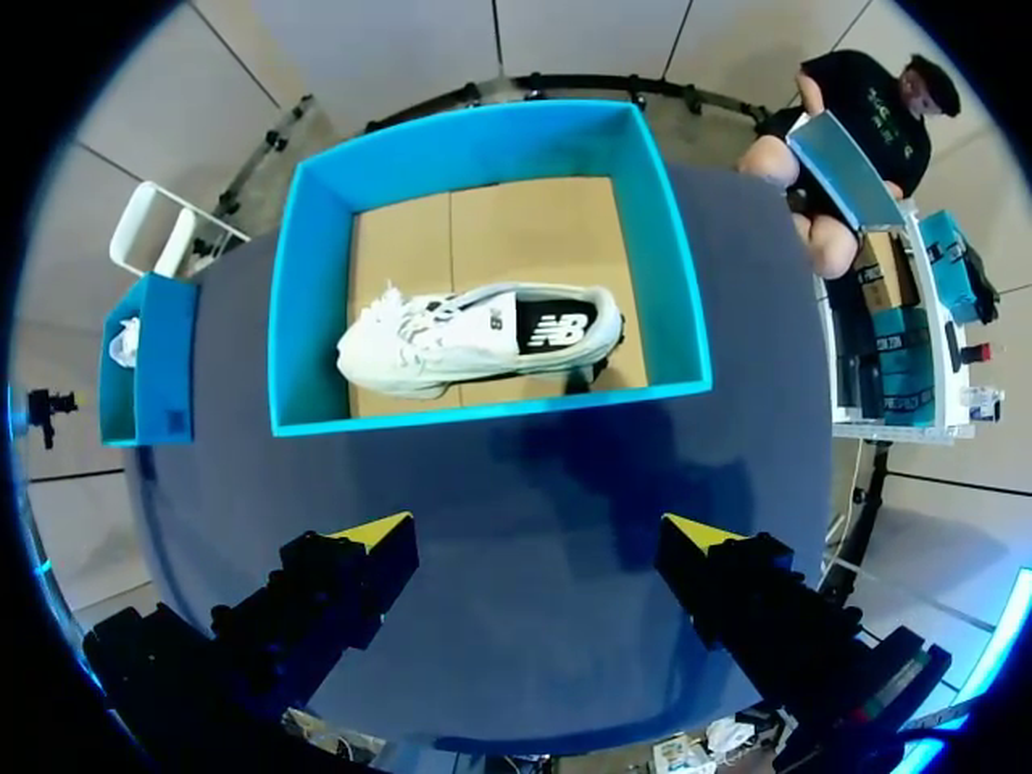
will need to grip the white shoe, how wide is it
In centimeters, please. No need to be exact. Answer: 8 centimetres
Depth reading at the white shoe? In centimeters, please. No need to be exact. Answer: 27 centimetres
